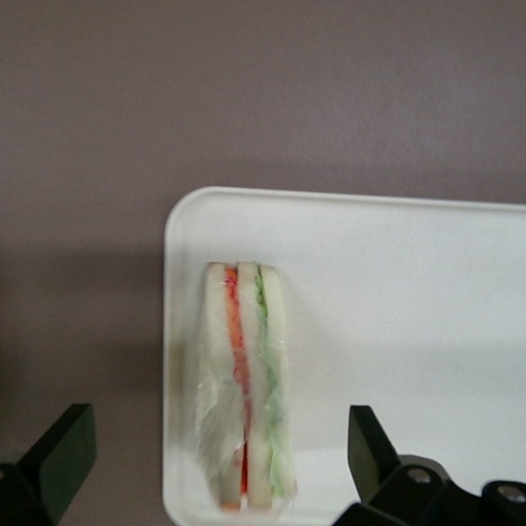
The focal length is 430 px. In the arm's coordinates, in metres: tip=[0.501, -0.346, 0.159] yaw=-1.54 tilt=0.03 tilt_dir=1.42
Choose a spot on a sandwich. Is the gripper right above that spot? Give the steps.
Sandwich: pixel (246, 385)
Spot straight below the gripper: (241, 329)
Gap right in the picture ~ 0.003 m
Gap up in the picture ~ -0.027 m
Picture right, in the arm's axes = (cos(yaw), sin(yaw)) = (cos(-1.54), sin(-1.54)) = (0.031, -1.000)
Picture up, in the arm's axes = (-sin(yaw), cos(yaw)) = (1.000, 0.031)
Move = gap right * picture right + gap up * picture up = 0.003 * (0.031, -1.000) + (-0.027) * (1.000, 0.031) = (-0.027, -0.004) m
Target = tip + move = (0.501, -0.346) + (-0.027, -0.004) = (0.474, -0.350) m
Length of the move = sqrt((-0.027)**2 + (-0.004)**2) = 0.027 m
Lined up (within 0.02 m)? 0.027 >= 0.02, so no
